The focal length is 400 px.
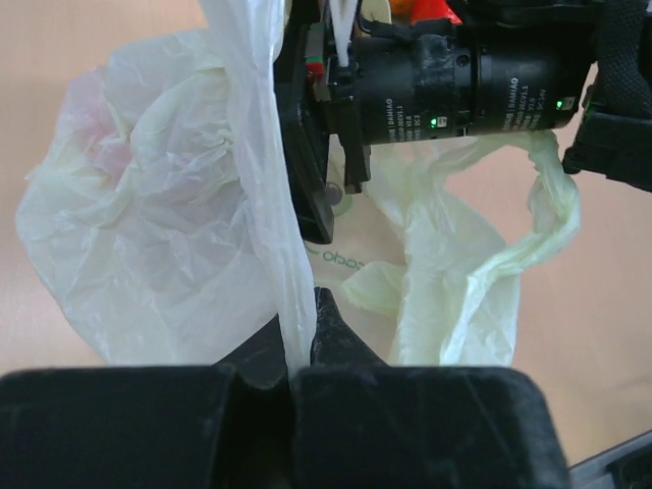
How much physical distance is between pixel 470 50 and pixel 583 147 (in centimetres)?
6.5

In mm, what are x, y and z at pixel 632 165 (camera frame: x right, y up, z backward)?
(126, 35, -164)

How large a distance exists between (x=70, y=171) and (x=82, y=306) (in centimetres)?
8.4

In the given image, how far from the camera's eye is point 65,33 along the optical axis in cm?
29.3

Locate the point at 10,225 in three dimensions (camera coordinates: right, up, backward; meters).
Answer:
(-0.202, 0.016, -0.250)

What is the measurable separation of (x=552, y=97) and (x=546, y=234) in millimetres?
77

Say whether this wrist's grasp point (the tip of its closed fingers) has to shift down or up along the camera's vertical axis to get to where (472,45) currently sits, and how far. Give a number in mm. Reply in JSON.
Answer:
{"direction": "up", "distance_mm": 108}

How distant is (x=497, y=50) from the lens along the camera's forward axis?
17.3cm

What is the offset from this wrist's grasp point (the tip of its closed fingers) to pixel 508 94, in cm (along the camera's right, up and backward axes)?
(8.8, 8.7, -3.0)

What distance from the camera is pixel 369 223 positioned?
34.0cm

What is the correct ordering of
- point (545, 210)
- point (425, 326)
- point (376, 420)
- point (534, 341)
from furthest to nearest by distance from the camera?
point (534, 341)
point (425, 326)
point (545, 210)
point (376, 420)

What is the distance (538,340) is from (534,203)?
0.253 m

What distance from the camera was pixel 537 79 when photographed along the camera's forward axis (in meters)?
0.175

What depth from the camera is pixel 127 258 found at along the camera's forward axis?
0.252 metres

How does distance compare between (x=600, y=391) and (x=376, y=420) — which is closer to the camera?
(x=376, y=420)

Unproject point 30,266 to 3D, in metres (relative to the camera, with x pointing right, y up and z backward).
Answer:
(-0.189, -0.010, -0.250)

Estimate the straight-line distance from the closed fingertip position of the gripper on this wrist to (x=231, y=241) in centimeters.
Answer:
12.7

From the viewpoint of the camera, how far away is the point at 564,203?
0.679ft

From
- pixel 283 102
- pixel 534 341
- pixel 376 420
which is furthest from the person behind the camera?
pixel 534 341

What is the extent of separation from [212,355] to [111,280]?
7.8cm

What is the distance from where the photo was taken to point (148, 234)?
0.255 meters

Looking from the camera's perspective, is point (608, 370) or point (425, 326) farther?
point (608, 370)

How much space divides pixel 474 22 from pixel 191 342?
0.761 ft

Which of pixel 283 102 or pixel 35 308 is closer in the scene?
pixel 283 102

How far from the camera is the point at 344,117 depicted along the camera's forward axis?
7.37 inches

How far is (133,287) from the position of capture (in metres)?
0.251

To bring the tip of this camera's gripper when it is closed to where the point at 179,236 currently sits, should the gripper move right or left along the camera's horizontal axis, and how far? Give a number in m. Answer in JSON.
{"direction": "left", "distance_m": 0.091}
